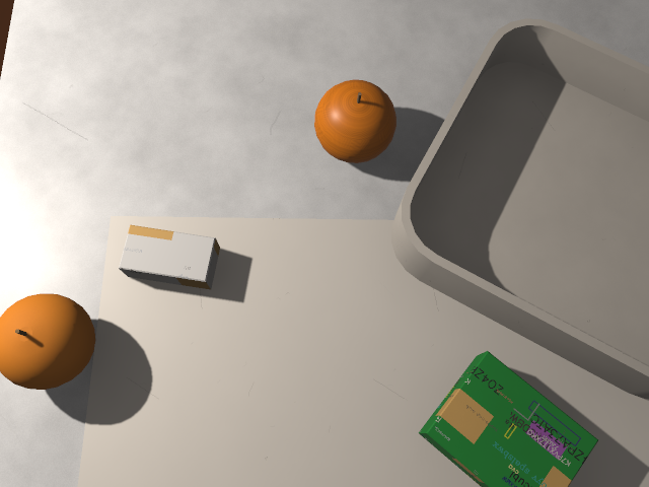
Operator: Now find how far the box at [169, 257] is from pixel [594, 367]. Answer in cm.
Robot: 30.2
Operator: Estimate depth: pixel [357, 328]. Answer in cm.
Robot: 42.2
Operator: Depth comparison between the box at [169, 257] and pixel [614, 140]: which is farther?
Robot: pixel [614, 140]
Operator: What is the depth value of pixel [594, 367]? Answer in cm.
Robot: 40.4
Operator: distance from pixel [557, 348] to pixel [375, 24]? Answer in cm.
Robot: 30.1
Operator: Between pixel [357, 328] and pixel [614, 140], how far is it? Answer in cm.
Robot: 25.7
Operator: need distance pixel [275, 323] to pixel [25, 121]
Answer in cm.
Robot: 25.7
